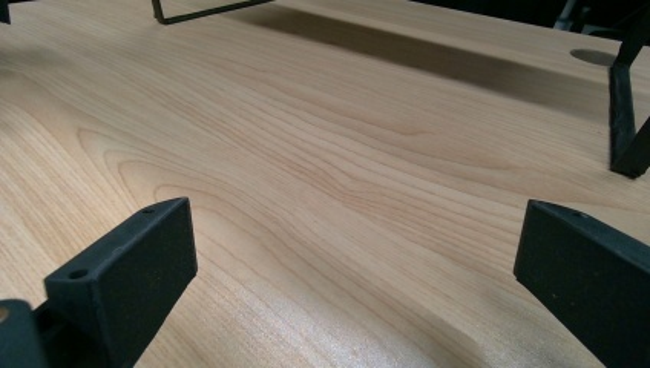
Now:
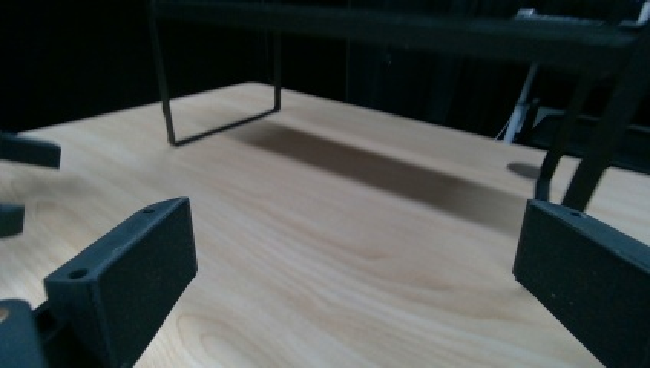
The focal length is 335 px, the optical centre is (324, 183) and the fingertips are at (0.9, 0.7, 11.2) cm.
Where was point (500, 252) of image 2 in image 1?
[574, 134]
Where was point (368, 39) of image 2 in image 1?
out of view
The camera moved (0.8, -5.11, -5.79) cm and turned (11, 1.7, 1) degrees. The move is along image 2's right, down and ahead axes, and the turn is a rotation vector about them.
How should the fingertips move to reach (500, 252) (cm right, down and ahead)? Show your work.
In image 1: (574, 134)
Lens distortion: small
Corrected for the turn = (574, 134) rotated by (-11, -1.7, -1) degrees = (556, 195)
Disparity in y = 195 - 252 = -57 px
Pixels from centre = 195 - 183 = 12 px
Depth = (focal length * move down - pixels from centre * move ahead) / disparity = (335 * (-5.11) - 12 * (-5.79)) / (-57) = (-1711.85 - (-69.48)) / (-57) = -1642.37 / (-57) = 28.8 cm
Right of the camera ≈ 15.3 cm
Down from the camera ≈ 6.0 cm
From the fingertips = (right, down, depth) - fingertips = (15.3, 6.0, 28.8) - (0.9, 0.7, 11.2) = (14.4, 5.3, 17.6) cm
Would closing now pinch that exact spot? no
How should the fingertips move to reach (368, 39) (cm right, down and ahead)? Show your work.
In image 1: out of view, so can't triangulate
Estimated depth ≈ 22.9 cm
Right of the camera ≈ 3.0 cm
Down from the camera ≈ -10.0 cm
From the fingertips = (right, down, depth) - fingertips = (3.0, -10.0, 22.9) - (0.9, 0.7, 11.2) = (2.1, -10.7, 11.7) cm
Would closing now pinch that exact spot? no
